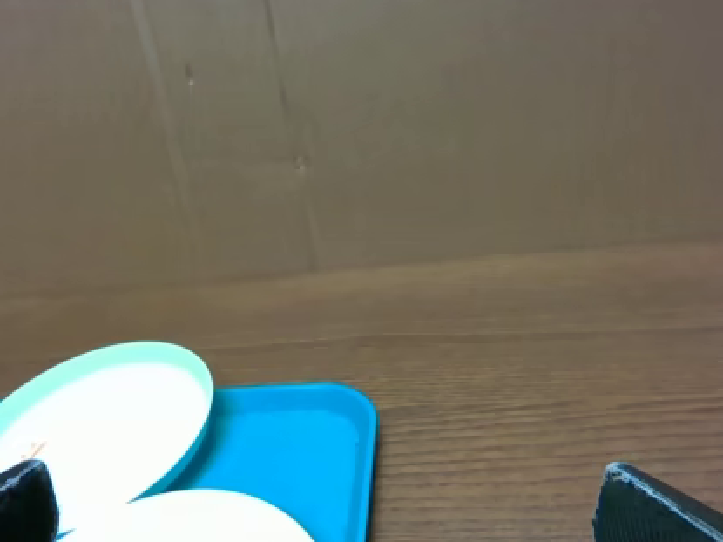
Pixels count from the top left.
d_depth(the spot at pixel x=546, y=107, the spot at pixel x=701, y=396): 18.7 cm.
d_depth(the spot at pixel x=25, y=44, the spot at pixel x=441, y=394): 18.7 cm.
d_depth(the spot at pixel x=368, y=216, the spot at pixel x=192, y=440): 27.2 cm.
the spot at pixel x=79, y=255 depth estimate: 70.2 cm.
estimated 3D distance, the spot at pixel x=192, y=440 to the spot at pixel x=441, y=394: 17.8 cm.
